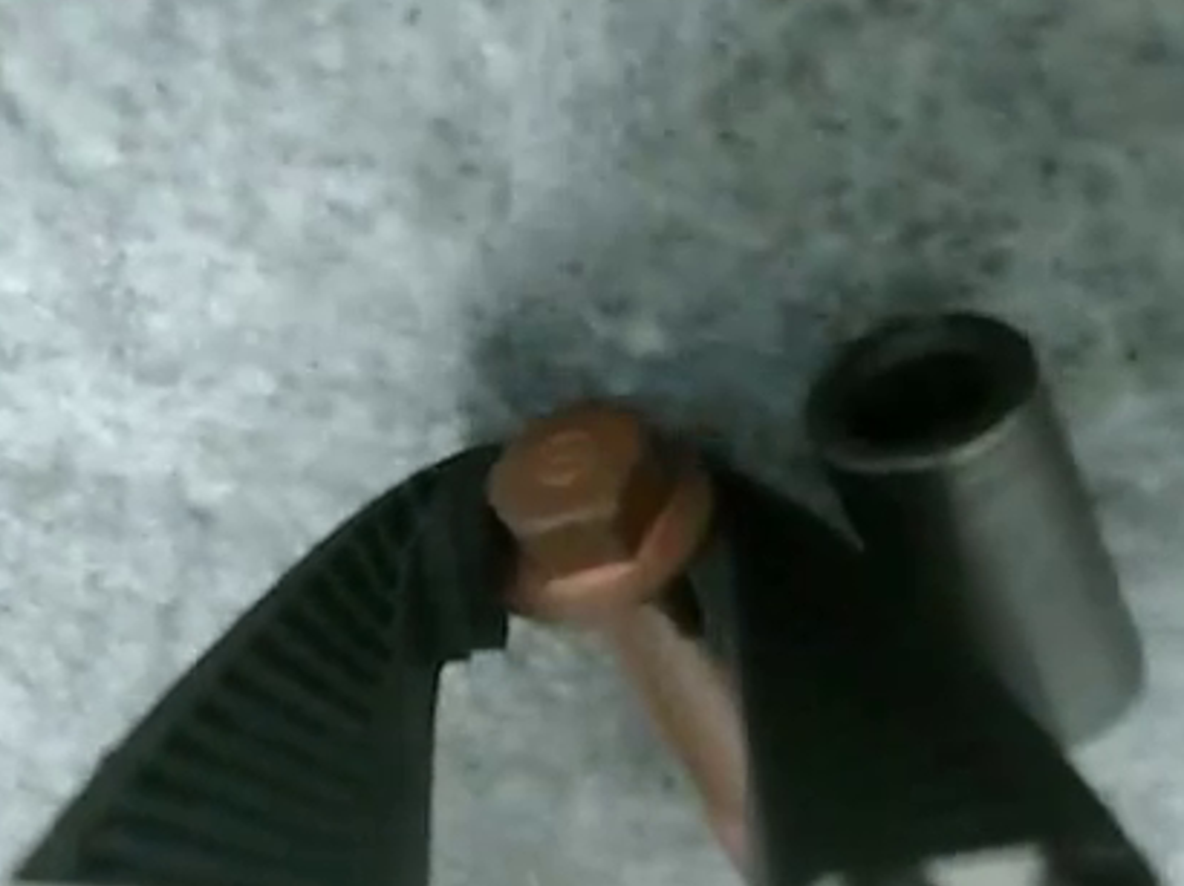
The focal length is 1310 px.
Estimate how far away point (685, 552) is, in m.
0.10
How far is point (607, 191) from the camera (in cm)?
10.6
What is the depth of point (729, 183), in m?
0.10
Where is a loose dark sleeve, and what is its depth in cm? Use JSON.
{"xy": [980, 503], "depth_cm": 9.3}
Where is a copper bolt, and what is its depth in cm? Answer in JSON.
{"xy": [604, 503], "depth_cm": 9.6}
